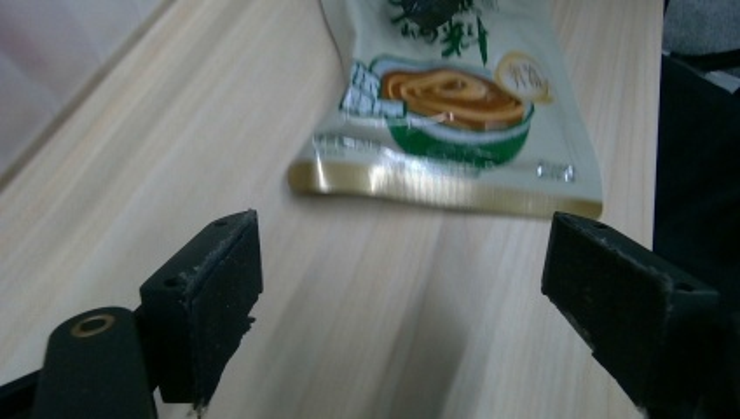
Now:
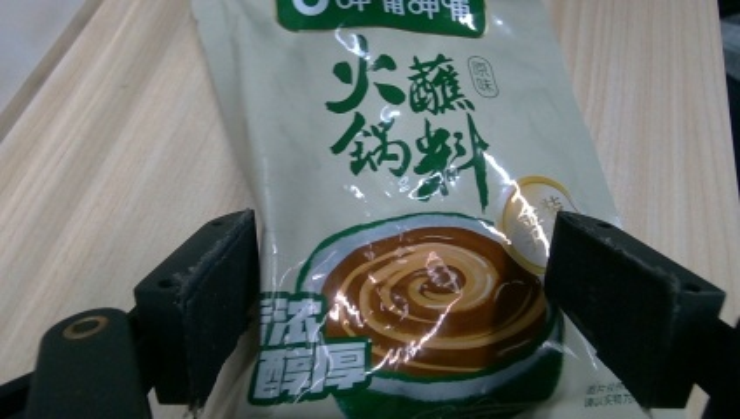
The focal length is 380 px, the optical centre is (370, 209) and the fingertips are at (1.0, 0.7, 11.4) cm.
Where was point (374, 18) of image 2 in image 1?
out of view
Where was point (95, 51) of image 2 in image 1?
out of view
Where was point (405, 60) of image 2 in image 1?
out of view
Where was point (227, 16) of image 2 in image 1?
out of view
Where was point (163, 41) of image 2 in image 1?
out of view
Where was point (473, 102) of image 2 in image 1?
[482, 10]
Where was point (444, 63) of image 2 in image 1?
out of view
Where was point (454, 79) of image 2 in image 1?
out of view
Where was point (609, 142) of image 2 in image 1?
[573, 52]
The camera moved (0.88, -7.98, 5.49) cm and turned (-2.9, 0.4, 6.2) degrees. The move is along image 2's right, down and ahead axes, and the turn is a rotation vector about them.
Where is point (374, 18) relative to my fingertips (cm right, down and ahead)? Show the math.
In image 1: out of view, so can't triangulate
Depth: about 12.2 cm
Right of the camera = (x - centre x) * depth / focal length = (374 - 370) * 12.2 / 380 = 0.1 cm
Down from the camera = (y - centre y) * depth / focal length = (18 - 209) * 12.2 / 380 = -6.1 cm
Offset = (right, down, depth) - fingertips = (0.1, -6.1, 12.2) - (1.0, 0.7, 11.4) = (-0.9, -6.8, 0.8) cm
Between the fingers? no
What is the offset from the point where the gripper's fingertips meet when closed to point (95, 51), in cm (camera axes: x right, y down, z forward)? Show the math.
In image 1: out of view, so can't triangulate
Depth: about 12.5 cm
Right of the camera: about -9.2 cm
Down from the camera: about -5.3 cm
Offset = (right, down, depth) - fingertips = (-9.2, -5.3, 12.5) - (1.0, 0.7, 11.4) = (-10.2, -6.0, 1.1) cm
Between the fingers? no
